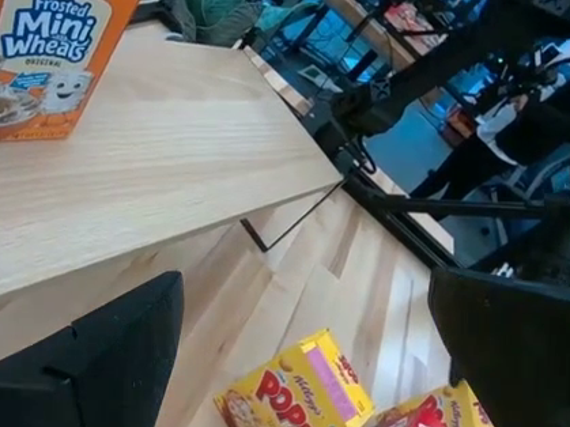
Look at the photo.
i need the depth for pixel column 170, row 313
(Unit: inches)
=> 3.8 in
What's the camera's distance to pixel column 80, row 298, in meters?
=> 0.373 m
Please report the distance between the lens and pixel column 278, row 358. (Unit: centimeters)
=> 34.3 cm
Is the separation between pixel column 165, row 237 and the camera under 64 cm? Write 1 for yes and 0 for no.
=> 1
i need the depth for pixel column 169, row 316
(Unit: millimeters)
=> 95 mm
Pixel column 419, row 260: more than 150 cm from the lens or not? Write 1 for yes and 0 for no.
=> 0
